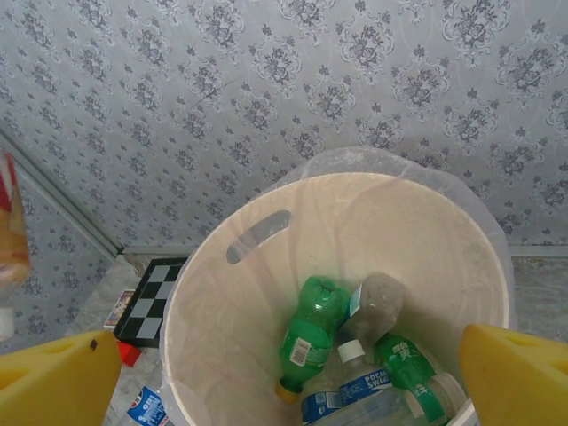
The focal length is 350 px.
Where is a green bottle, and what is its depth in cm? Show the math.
Pixel: (320, 314)
Opposite edges: (287, 402), (332, 279)
Span in the image = sqrt((332 - 287)^2 + (402 - 279)^2) = 131 px
Actual span ≈ 16.4 cm
Distance = focal length * actual span / span in the image = 350 * 16.4 / 131 = 43.8 cm
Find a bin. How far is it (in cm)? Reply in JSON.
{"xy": [358, 212], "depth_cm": 38.0}
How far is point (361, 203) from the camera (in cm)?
36.8
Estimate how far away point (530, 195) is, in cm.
50.8
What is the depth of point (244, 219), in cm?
36.8
